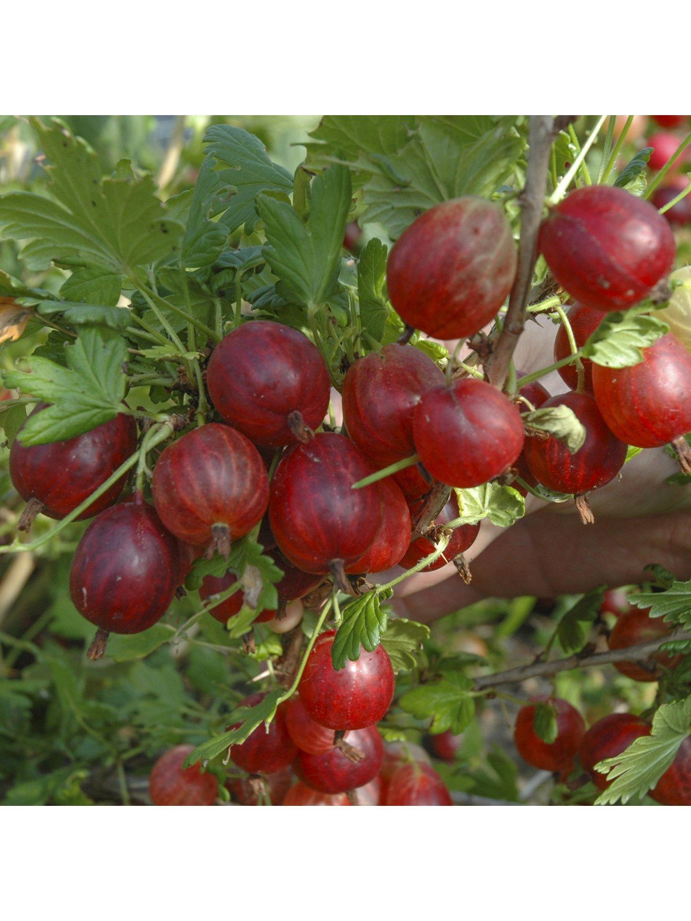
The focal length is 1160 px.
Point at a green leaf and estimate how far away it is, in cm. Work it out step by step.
Position in the image: (441, 168)
Edges: (360, 217), (513, 131)
Size in pixels = sqrt((513 - 360)^2 + (217 - 131)^2) = 176 px
Physical size: about 3.0 cm
Depth = focal length * physical size / size in pixels = 1160 * 3.0 / 176 = 19.8 cm
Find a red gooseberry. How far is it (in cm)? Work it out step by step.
Position in the image: (124, 570)
Edges: (101, 655), (140, 492)
Size in pixels = sqrt((140 - 101)^2 + (655 - 492)^2) = 168 px
Physical size: about 3.0 cm
Depth = focal length * physical size / size in pixels = 1160 * 3.0 / 168 = 20.7 cm
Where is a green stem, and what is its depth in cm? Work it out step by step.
Position in the image: (576, 164)
Edges: (552, 203), (605, 115)
Size in pixels = sqrt((605 - 552)^2 + (203 - 115)^2) = 103 px
Physical size: about 1.7 cm
Depth = focal length * physical size / size in pixels = 1160 * 1.7 / 103 = 19.1 cm
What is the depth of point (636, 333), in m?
0.190
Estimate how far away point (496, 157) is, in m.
0.189
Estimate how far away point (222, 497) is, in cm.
19.4
